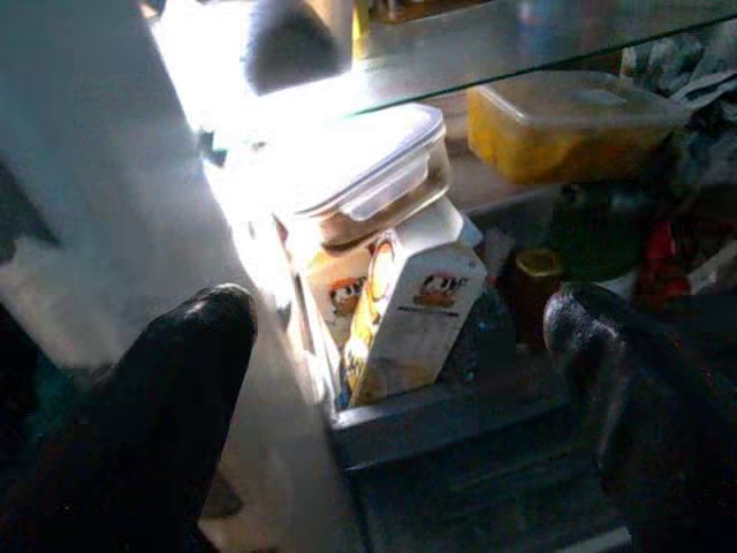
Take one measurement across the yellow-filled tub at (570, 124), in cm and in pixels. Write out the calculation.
True span ~ 17.6 cm
Edges: (467, 133), (687, 116)
Span in pixels = sqrt((687 - 467)**2 + (133 - 116)**2) = 221 px
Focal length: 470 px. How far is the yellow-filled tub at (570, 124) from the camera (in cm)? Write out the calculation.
Depth = focal length * true span / span in pixels = 470 * 17.6 / 221 = 37.4 cm
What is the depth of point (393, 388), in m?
0.413
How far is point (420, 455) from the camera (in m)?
0.479
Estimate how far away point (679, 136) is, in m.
0.395
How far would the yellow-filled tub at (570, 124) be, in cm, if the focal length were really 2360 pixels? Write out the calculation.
Depth = focal length * true span / span in pixels = 2360 * 17.6 / 221 = 187.9 cm
